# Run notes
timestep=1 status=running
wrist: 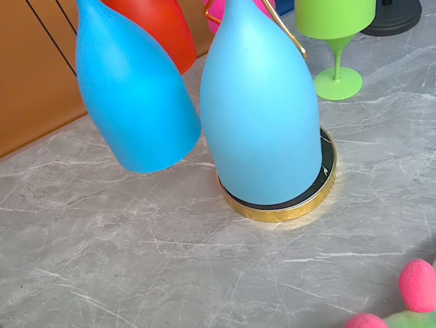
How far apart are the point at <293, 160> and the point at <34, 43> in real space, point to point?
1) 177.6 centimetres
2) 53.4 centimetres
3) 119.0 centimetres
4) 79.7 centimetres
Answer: 2) 53.4 centimetres
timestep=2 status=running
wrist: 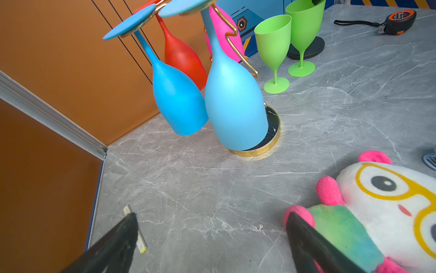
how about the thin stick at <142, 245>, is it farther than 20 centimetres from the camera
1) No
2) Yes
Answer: 2) Yes
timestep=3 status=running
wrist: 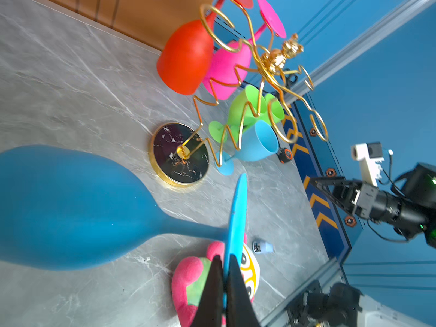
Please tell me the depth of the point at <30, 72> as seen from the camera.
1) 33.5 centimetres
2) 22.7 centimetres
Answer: 1) 33.5 centimetres
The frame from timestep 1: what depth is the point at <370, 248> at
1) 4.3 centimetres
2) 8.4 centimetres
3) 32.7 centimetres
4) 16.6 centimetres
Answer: 3) 32.7 centimetres
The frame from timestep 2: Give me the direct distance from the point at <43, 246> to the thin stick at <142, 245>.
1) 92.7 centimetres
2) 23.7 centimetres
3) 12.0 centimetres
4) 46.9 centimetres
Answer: 2) 23.7 centimetres
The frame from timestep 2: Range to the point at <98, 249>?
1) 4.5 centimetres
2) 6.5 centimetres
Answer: 2) 6.5 centimetres
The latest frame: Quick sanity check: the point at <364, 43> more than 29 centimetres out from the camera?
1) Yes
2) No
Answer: 1) Yes
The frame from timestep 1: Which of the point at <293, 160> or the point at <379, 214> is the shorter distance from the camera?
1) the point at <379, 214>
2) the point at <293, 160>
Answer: 2) the point at <293, 160>
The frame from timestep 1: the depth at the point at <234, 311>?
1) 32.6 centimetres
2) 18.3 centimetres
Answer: 1) 32.6 centimetres
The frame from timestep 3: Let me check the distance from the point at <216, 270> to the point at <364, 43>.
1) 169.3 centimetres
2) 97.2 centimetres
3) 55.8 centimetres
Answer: 2) 97.2 centimetres
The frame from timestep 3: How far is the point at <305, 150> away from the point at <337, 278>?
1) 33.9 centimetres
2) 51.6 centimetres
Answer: 2) 51.6 centimetres
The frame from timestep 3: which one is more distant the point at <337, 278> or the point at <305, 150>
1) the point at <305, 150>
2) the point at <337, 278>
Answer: 1) the point at <305, 150>
